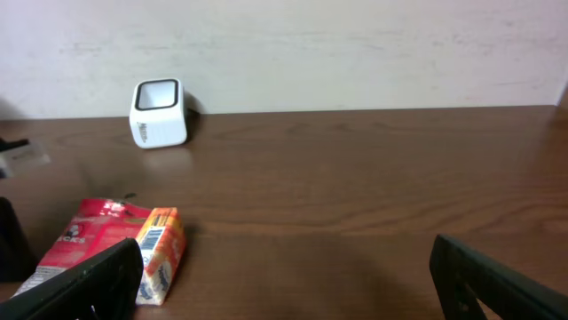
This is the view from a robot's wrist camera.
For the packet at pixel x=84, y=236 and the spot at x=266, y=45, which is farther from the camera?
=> spot at x=266, y=45
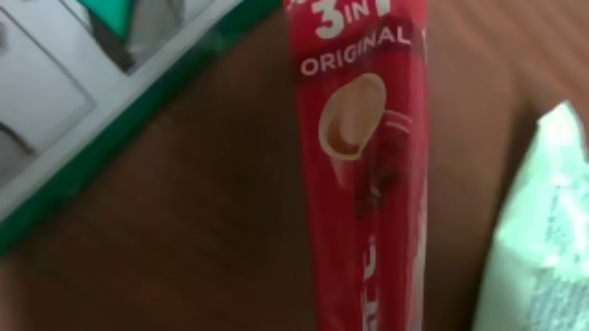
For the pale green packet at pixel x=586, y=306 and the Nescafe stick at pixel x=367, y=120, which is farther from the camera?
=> pale green packet
